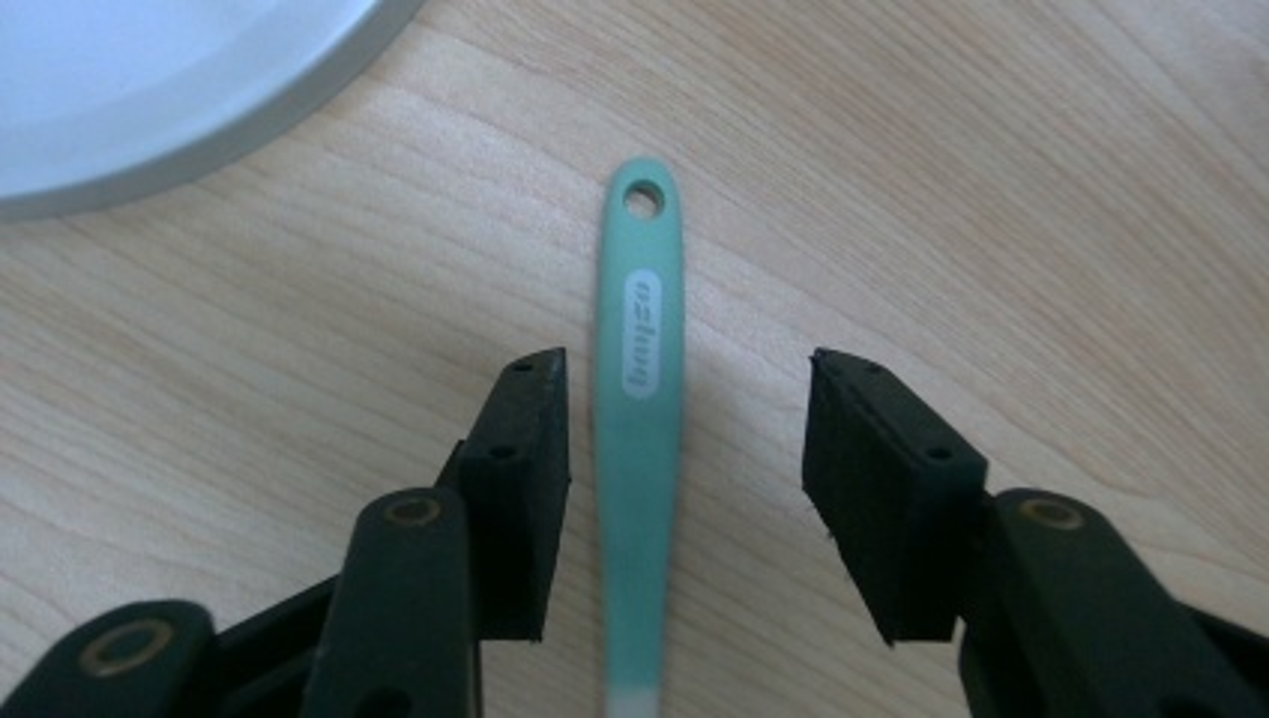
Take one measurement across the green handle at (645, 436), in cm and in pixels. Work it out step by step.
Real size ≈ 1.7 cm
Opposite edges: (594, 436), (680, 436)
Size in the image = 680 - 594 = 86 px
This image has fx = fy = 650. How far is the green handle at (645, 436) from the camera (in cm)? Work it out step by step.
Distance = focal length · real size / size in the image = 650 · 1.7 / 86 = 12.8 cm
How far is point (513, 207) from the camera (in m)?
0.13
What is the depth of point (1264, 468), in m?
0.15
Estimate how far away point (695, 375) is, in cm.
13.4
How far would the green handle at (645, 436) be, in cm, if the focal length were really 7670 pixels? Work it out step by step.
Distance = focal length · real size / size in the image = 7670 · 1.7 / 86 = 151.6 cm
